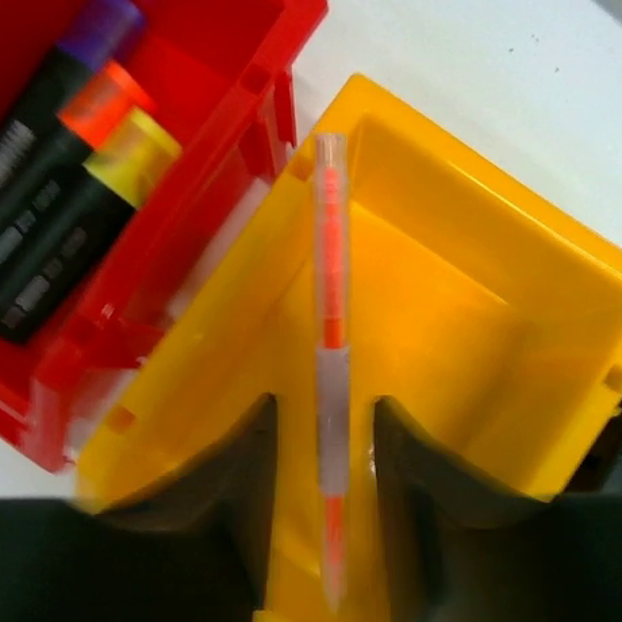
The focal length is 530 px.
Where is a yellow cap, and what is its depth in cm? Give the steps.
Pixel: (141, 152)
Edge pixels: (110, 188), (160, 126)
Apparent size = √((160 - 110)² + (188 - 126)²) = 80 px
Actual size ≈ 3.2 cm
Distance = focal length × actual size / apparent size = 530 × 3.2 / 80 = 21.2 cm
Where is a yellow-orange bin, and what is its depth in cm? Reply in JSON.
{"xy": [507, 325], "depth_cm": 22.9}
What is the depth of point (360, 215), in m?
0.229
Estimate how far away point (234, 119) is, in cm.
15.5
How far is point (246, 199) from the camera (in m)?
0.228
